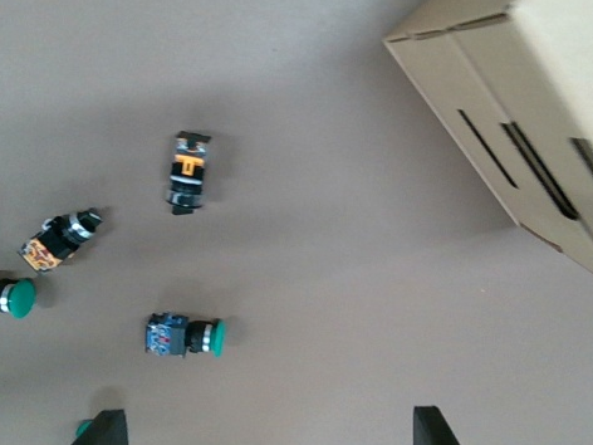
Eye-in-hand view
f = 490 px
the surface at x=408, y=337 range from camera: 55.0 cm
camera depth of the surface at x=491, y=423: 59.5 cm
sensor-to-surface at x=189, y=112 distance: 46.1 cm
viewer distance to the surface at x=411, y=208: 50.4 cm
